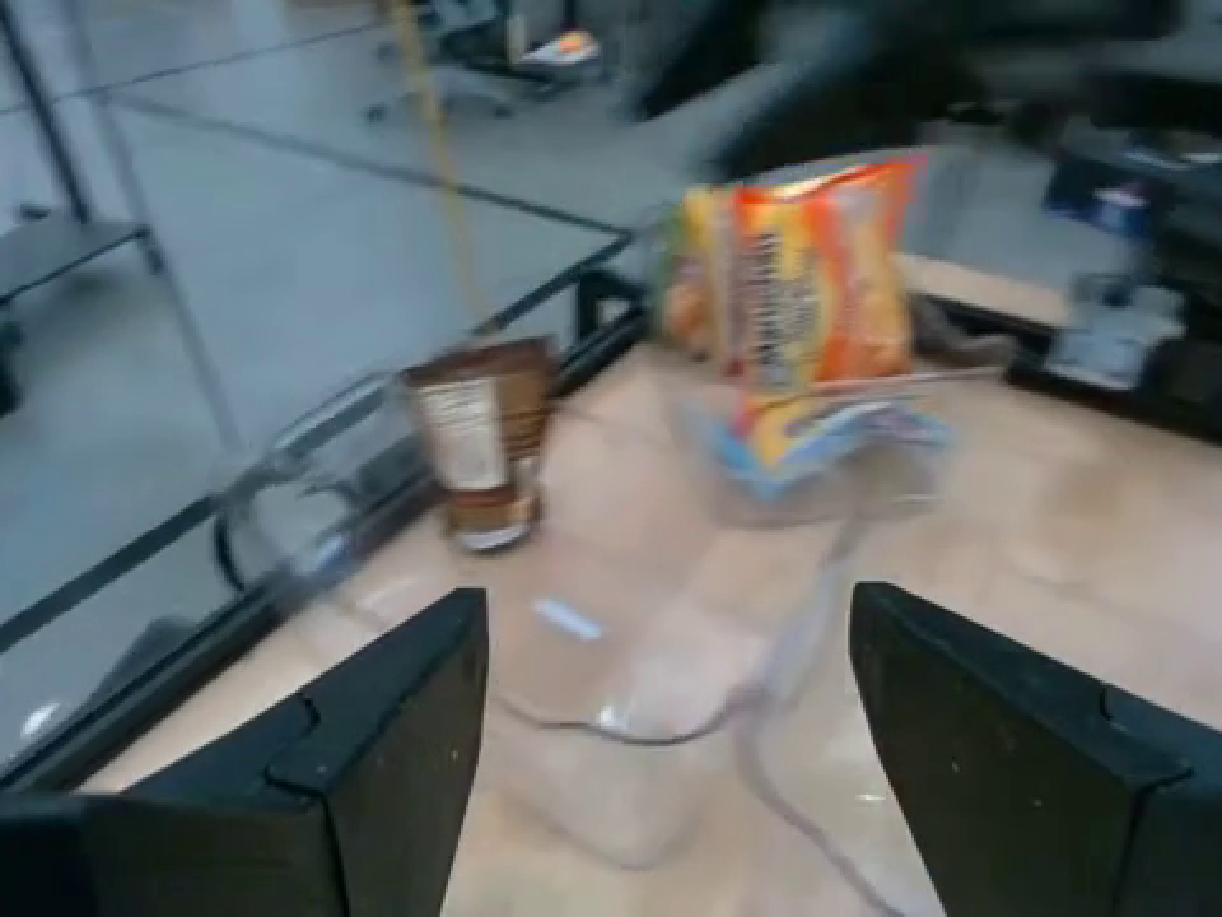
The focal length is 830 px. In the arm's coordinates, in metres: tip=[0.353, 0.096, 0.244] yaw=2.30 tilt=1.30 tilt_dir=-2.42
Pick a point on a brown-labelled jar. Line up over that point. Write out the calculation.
Brown-labelled jar: at (482, 441)
Going straight down, the gripper lands: below the image
Gap right in the image ~ -0.061 m
Gap up in the image ~ 0.271 m
Image right, in the arm's axes = (cos(yaw), sin(yaw)) = (cos(2.30), sin(2.30)) = (-0.666, 0.746)
Image up, in the arm's axes = (-sin(yaw), cos(yaw)) = (-0.746, -0.666)
Move = gap right * image right + gap up * image up = -0.061 * (-0.666, 0.746) + 0.271 * (-0.746, -0.666) = (-0.162, -0.226) m
New position = tip + move = (0.353, 0.096) + (-0.162, -0.226) = (0.191, -0.130) m
Distance to move = sqrt((-0.162)**2 + (-0.226)**2) = 0.278 m
Already lined up (within 0.02 m)? 0.278 >= 0.02, so no
